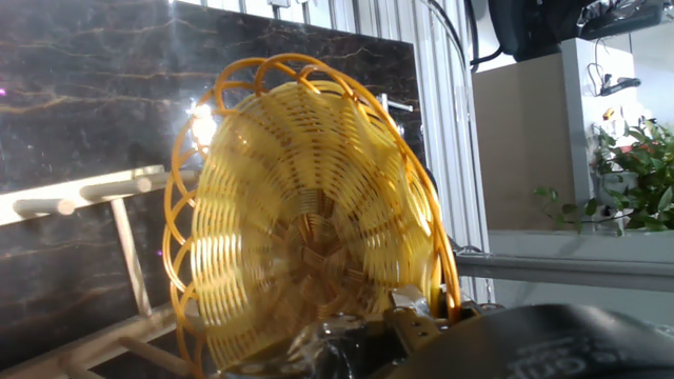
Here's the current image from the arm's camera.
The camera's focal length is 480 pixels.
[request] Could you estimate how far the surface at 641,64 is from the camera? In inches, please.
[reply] 143 inches
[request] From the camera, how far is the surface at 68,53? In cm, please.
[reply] 36 centimeters
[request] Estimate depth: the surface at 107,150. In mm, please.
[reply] 381 millimeters
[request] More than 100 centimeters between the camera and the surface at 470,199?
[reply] no
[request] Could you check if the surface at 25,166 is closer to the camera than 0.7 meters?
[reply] yes
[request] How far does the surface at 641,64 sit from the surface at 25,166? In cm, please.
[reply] 424 centimeters
